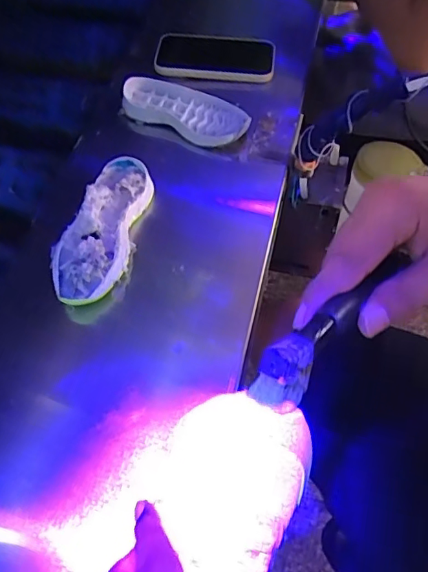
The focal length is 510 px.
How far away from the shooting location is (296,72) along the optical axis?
95.5cm

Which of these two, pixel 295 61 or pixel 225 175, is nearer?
pixel 225 175

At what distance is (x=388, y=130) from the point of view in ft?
2.63

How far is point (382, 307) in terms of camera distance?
27.4 cm

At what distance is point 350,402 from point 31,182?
0.46 metres

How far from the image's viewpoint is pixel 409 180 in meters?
0.29

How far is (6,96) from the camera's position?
0.71m

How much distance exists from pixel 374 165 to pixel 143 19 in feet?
1.80

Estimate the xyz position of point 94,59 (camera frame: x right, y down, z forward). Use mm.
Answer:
(-182, -346, 765)

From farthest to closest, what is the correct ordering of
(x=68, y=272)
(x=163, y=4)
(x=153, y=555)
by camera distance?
(x=163, y=4), (x=68, y=272), (x=153, y=555)

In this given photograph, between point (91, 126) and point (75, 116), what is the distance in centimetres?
4.3

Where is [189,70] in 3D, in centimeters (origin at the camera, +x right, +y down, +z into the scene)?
(-3.2, -28.0, 65.3)

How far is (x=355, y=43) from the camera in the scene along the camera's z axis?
0.86 metres

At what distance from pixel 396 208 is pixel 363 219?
1.8 centimetres

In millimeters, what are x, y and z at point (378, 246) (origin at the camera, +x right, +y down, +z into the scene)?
(87, -21, 273)

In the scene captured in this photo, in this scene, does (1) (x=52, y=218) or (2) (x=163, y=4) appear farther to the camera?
(2) (x=163, y=4)

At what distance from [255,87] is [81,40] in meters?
0.30

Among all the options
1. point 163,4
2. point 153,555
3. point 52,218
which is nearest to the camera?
point 153,555

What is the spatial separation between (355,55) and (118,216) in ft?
1.90

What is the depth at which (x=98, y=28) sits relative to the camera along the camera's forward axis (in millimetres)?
770

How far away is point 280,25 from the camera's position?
33.37 inches

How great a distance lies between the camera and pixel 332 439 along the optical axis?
0.61 metres

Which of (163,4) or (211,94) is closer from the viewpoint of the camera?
(211,94)
